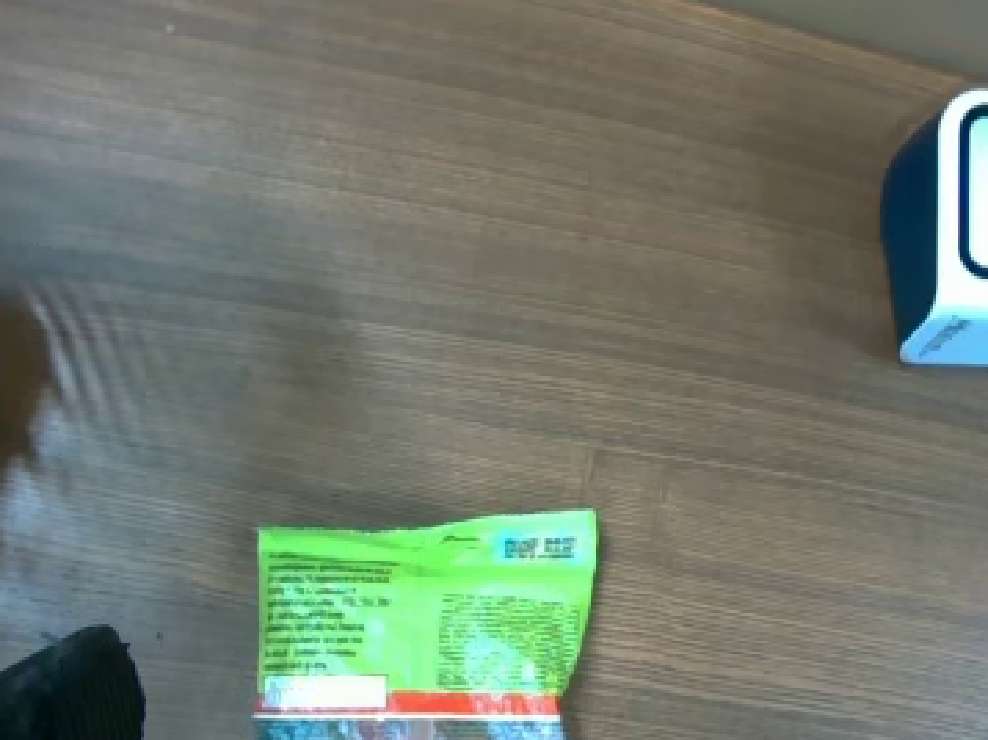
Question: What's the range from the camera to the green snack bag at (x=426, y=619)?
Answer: 14.3 inches.

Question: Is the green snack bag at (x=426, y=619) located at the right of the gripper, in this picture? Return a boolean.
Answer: False

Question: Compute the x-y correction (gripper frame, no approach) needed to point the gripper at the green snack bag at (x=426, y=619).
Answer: Left 2.5 inches, down 7.2 inches.

